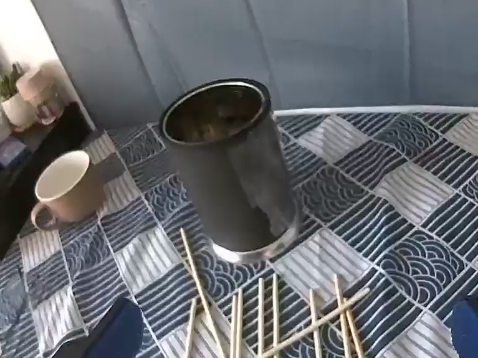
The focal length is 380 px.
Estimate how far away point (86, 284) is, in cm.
42.7
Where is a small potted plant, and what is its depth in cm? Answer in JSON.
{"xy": [17, 109], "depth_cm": 59.0}
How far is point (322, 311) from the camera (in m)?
0.36
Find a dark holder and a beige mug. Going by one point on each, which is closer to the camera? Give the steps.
Dark holder: pixel (222, 169), depth ≈ 32.7 cm
Beige mug: pixel (66, 202), depth ≈ 46.6 cm
Compare the depths: 32.7 < 46.6
Closer: dark holder
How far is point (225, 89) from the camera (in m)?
0.38
